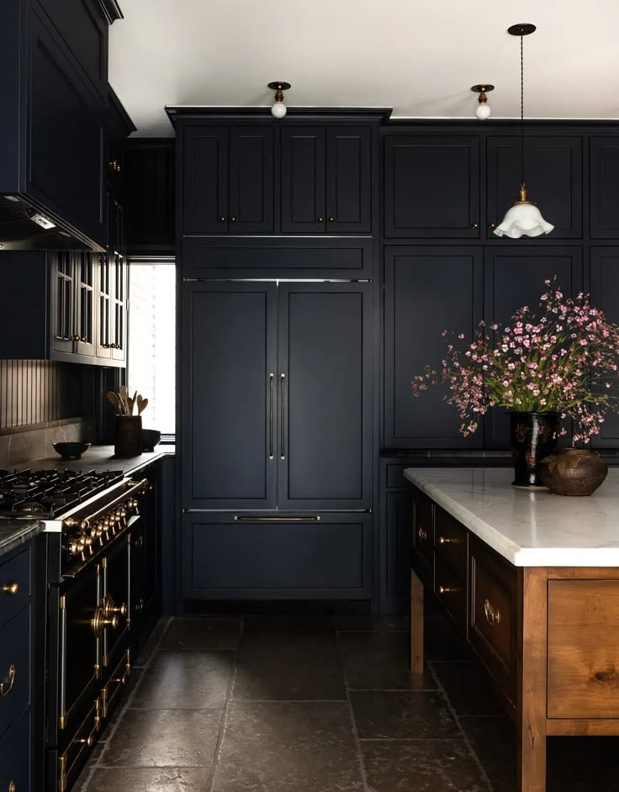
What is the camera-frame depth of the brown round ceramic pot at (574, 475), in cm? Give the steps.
Opposite edges: (540, 472), (607, 472)
Real span across the view: about 22.8 cm
Apparent span = 607 - 540 = 67 px
Focal length: about 770 px
Distance = focal length * real span / apparent span = 770 * 22.8 / 67 = 262.0 cm
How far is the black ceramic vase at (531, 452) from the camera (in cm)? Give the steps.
Opposite edges: (534, 412), (534, 488)
Real span across the view: about 27.7 cm
Apparent span = 488 - 412 = 76 px
Distance = focal length * real span / apparent span = 770 * 27.7 / 76 = 280.6 cm
